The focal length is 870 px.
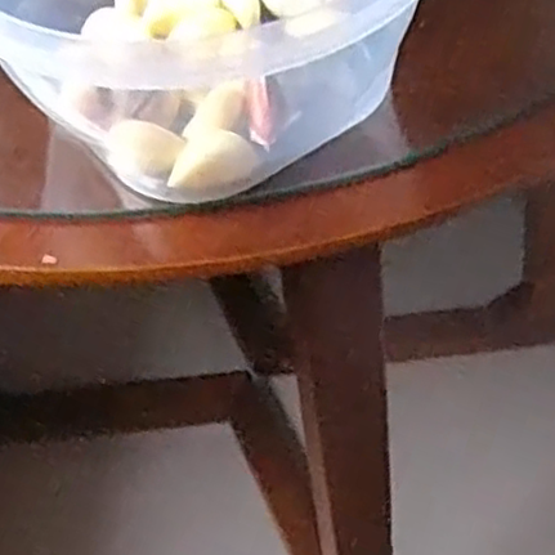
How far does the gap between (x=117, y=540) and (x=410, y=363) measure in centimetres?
34.7

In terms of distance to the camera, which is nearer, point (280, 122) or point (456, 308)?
point (280, 122)

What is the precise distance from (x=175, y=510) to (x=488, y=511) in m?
0.31

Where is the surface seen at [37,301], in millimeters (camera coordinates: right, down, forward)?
(-255, 26, 921)

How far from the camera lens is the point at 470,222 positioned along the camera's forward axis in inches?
34.56

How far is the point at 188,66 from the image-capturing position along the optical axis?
0.29 metres

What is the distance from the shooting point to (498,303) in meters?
0.91

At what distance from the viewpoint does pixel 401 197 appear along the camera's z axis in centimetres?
29.0

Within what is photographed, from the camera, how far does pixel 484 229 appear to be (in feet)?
2.89

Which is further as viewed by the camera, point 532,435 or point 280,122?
point 532,435

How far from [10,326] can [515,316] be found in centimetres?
53.2

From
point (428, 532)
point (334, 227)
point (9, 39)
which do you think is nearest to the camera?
point (9, 39)

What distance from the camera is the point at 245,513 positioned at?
2.781 feet

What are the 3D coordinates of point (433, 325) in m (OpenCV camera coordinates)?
(0.160, 0.049, 0.909)

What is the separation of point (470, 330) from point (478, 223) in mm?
116

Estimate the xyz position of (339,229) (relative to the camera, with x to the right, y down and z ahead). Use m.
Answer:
(0.020, -0.016, 0.285)

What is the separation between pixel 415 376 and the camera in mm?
912

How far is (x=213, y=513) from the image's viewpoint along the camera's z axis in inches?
33.81

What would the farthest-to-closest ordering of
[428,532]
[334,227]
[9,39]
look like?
[428,532], [334,227], [9,39]

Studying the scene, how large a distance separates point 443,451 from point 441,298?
6.06 inches

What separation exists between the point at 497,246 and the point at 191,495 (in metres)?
0.40

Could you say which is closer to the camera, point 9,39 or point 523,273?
point 9,39

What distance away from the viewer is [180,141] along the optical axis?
0.28 m
